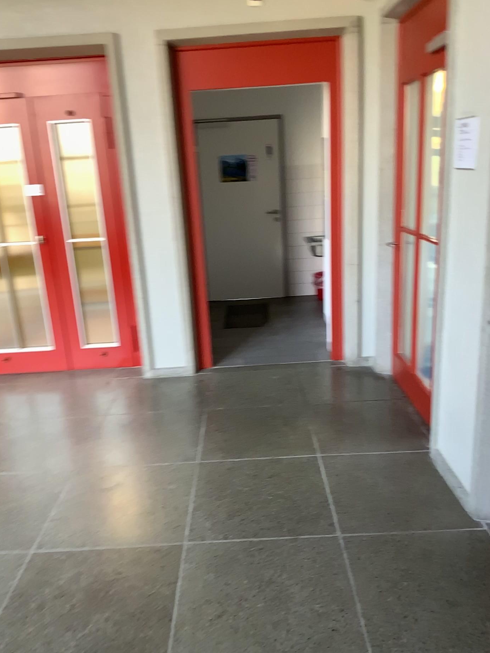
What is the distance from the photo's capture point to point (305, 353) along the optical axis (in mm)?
4866

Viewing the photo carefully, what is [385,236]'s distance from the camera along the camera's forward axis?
12.4 ft

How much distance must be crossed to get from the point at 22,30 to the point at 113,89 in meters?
0.68

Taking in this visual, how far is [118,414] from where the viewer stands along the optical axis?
382cm

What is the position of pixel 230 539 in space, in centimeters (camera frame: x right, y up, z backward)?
(-6, -93, -248)

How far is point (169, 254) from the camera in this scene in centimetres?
418

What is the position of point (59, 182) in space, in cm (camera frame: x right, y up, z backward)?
(-140, 109, -428)

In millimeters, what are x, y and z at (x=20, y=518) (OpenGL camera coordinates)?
(-1078, -921, -2717)

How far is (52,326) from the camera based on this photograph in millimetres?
4573

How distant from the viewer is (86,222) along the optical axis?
4.38m

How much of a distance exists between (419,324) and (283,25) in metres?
2.15

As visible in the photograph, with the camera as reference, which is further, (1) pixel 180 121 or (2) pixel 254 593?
(1) pixel 180 121

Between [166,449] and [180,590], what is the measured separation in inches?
46.0

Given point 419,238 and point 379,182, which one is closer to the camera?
point 419,238

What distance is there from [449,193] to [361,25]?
186cm

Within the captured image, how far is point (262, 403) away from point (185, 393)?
0.61 metres

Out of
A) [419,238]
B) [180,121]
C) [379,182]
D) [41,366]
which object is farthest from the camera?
[41,366]

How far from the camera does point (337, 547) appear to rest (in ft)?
7.84

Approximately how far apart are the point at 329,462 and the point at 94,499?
1234mm

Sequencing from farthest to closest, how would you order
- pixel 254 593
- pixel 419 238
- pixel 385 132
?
1. pixel 385 132
2. pixel 419 238
3. pixel 254 593

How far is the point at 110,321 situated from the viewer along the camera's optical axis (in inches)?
182

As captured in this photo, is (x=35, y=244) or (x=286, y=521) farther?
(x=35, y=244)

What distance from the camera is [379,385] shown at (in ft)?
13.3
